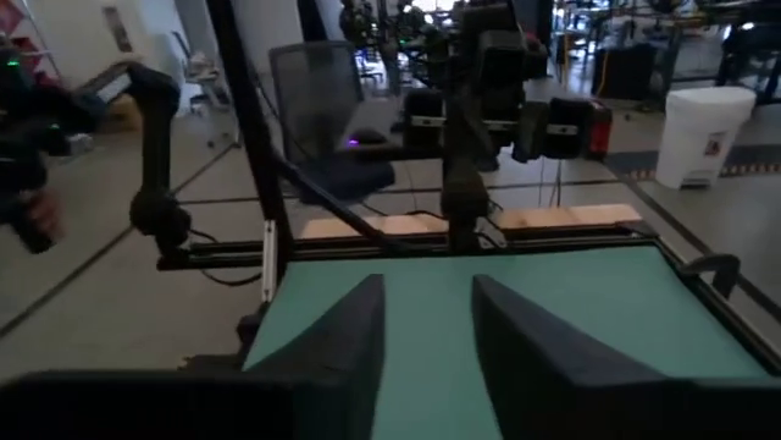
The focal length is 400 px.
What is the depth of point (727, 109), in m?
2.400
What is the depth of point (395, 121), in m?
1.379
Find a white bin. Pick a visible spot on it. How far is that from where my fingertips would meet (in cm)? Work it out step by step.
Where the fingertips would meet: pixel (432, 290), depth ≈ 10.9 cm
White bin: pixel (709, 111), depth ≈ 242.5 cm
Ahead = object depth - fingertip depth = 242.5 - 10.9 = 231.6 cm
Right of the fingertips ≈ 193.5 cm
Down from the fingertips ≈ -70.2 cm
Total distance = √(ahead² + right² + down²) = √(231.6² + 193.5² + (-70.2)²) = 309.9 cm
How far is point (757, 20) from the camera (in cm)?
361.9
